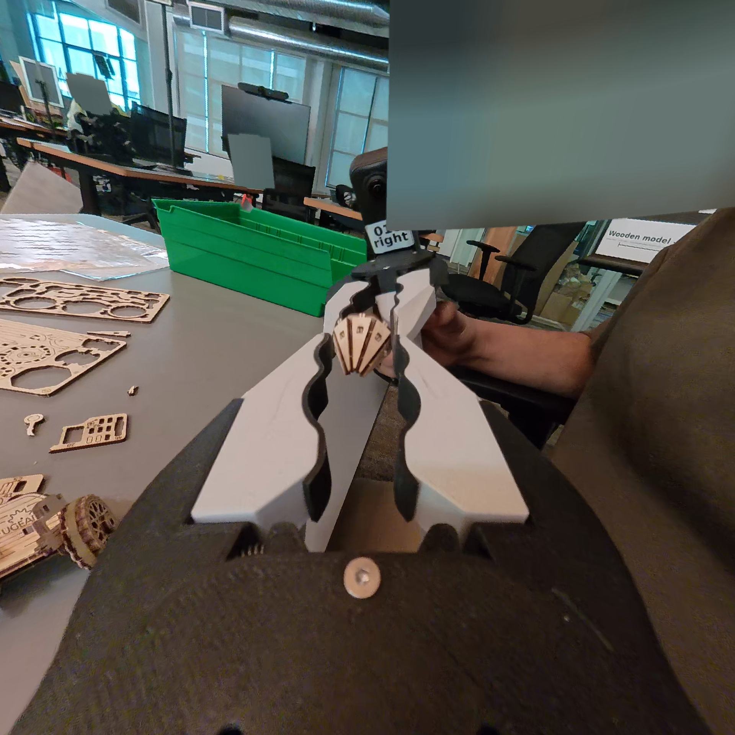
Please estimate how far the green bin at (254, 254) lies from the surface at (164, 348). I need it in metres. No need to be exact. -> Looks like 0.20 metres.
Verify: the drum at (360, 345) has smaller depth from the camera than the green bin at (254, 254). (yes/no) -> yes
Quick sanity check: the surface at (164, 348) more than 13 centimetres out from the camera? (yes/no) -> yes
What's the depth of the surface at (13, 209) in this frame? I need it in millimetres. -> It's about 1888 millimetres away.
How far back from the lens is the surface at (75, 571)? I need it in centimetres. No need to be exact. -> The depth is 15 centimetres.
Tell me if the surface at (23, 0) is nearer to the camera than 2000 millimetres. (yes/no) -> no
